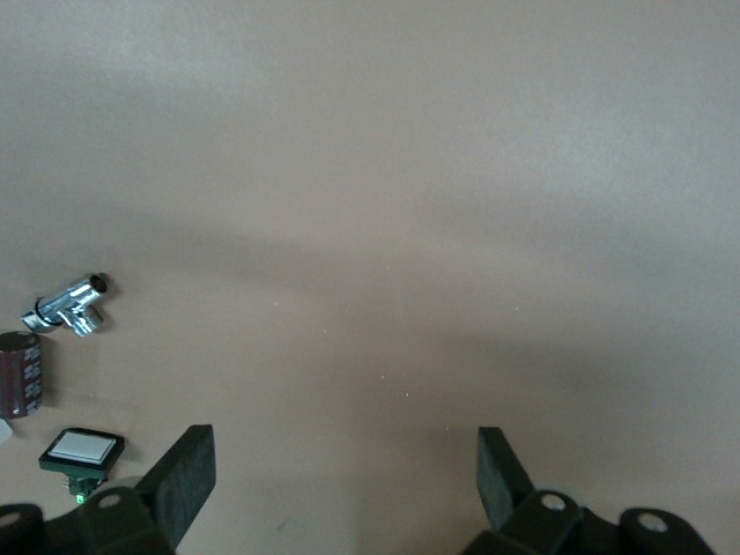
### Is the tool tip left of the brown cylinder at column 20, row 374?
Nope

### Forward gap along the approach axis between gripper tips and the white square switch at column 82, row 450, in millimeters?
182 mm

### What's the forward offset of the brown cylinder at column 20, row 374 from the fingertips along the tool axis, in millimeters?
164 mm

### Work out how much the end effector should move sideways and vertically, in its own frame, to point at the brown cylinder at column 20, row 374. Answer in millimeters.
253 mm left; 20 mm down

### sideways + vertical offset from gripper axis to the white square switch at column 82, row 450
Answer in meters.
0.222 m left; 0.088 m down

